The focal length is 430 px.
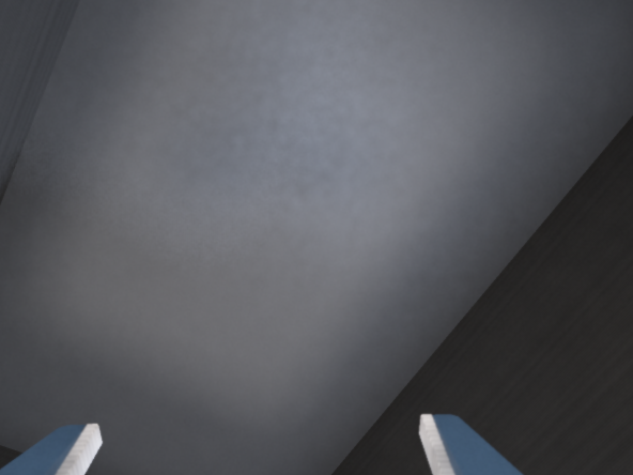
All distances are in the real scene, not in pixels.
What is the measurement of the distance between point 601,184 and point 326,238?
0.102 metres

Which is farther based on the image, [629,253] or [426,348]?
[426,348]

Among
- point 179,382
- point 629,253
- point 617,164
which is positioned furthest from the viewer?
point 179,382

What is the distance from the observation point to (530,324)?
0.500 ft

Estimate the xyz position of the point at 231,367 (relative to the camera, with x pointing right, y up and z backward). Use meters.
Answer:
(-0.037, -0.057, -0.188)

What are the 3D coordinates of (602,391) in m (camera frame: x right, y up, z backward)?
(0.080, -0.043, -0.120)

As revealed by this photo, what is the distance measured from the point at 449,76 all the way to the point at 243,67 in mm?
71

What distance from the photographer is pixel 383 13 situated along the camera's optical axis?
0.138m

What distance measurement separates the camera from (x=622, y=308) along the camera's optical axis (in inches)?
4.95

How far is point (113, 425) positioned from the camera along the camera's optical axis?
0.196 metres

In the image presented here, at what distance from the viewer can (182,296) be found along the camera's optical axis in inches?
6.83

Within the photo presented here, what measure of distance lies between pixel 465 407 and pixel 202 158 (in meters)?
0.134

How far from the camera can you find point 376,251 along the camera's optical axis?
0.171 metres

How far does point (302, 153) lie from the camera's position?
0.506 ft

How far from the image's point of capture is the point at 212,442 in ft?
0.670

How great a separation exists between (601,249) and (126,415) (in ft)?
0.668

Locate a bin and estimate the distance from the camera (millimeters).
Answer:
[317,223], 165 millimeters
